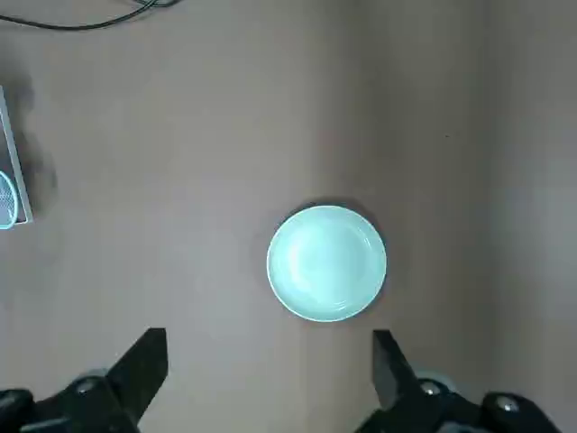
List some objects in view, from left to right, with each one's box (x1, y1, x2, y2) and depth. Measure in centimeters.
white mesh strainer: [0, 171, 18, 230], 53.5 cm
gray metal tray: [0, 87, 33, 225], 57.3 cm
light green plate: [267, 206, 387, 322], 60.5 cm

